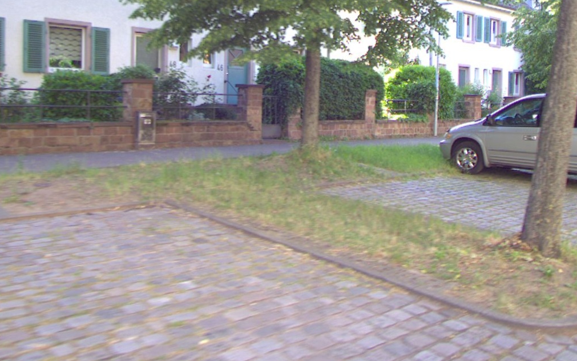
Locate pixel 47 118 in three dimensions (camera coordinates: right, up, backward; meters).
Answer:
(-5.08, 1.24, -11.60)

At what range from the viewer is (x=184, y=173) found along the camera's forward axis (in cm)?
884

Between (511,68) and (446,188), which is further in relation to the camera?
(511,68)

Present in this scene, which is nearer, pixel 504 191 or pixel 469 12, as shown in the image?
pixel 504 191

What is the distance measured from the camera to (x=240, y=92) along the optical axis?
14.9 m

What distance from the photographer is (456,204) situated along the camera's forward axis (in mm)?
8384

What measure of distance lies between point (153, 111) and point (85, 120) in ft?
10.5

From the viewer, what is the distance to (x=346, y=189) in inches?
362

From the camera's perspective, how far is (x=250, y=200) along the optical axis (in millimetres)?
7390

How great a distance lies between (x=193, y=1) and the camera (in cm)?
815

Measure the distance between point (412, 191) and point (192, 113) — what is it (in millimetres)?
7361

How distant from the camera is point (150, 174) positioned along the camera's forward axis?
342 inches

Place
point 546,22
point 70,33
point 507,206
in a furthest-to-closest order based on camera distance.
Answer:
point 546,22 → point 70,33 → point 507,206

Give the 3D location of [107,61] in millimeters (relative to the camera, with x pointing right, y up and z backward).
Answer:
(-5287, 3317, -16043)

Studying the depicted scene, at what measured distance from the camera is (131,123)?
1257 cm

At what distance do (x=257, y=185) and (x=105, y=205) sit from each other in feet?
8.13

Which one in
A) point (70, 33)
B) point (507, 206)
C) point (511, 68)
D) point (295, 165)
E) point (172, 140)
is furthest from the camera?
point (511, 68)

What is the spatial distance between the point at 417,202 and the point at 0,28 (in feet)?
38.5

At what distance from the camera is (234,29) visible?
8.49m

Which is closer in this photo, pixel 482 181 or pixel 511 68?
pixel 482 181

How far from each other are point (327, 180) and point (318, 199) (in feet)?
5.93

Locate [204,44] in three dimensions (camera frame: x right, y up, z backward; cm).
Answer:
(-139, 214, -906)

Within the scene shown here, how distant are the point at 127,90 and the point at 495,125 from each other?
7940 millimetres
